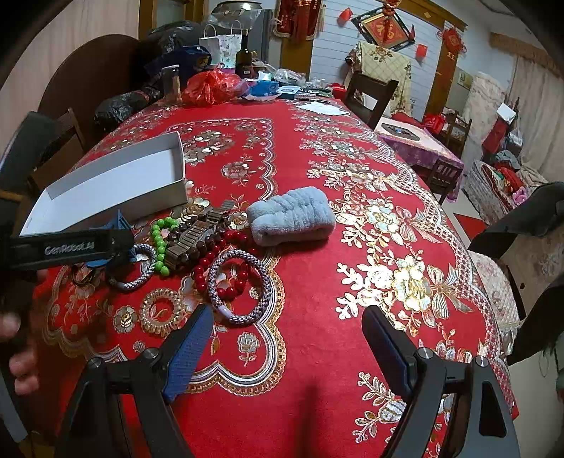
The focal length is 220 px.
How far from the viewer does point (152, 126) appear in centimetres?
51.7

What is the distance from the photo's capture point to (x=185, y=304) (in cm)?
16.5

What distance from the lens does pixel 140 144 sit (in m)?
0.34

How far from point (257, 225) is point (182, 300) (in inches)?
3.69

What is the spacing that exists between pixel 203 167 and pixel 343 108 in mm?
650

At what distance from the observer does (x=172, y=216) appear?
9.45 inches

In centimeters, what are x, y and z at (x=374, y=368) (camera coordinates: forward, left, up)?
(13.5, -7.3, -10.7)

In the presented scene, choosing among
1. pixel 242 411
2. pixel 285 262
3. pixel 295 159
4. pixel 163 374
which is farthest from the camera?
pixel 295 159

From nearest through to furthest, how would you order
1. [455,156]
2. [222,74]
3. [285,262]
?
[285,262]
[222,74]
[455,156]

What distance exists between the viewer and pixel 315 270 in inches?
7.86

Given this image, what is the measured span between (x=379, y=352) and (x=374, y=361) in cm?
7.6

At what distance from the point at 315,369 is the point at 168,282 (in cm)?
14.7

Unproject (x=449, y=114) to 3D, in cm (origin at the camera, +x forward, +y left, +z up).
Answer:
(209.3, -231.5, 169.2)

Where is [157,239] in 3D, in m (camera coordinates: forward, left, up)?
(0.203, 0.130, -0.008)

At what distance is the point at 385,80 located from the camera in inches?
83.51

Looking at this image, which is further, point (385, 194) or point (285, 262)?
point (385, 194)

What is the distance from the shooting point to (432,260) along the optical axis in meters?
0.22

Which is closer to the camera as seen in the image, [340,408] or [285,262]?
[340,408]

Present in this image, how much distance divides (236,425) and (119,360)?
0.11 metres

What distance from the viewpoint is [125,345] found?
12.9 cm

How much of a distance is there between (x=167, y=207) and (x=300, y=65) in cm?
279.1

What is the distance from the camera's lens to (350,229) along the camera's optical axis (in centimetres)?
24.3

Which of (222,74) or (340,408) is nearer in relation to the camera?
(340,408)
